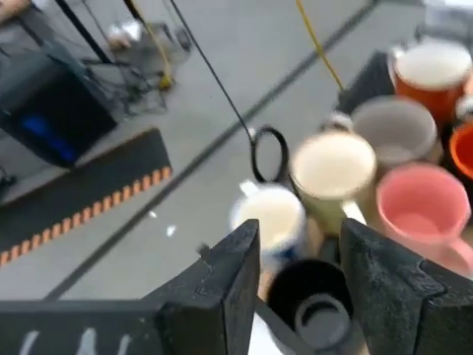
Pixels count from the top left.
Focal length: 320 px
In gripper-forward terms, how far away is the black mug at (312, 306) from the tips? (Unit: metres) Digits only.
0.186
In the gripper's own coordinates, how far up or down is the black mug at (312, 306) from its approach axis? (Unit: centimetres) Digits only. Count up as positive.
-19.5
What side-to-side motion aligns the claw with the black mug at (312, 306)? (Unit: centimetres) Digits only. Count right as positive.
3.1
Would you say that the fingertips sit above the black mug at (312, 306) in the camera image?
yes
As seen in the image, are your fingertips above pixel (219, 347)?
yes
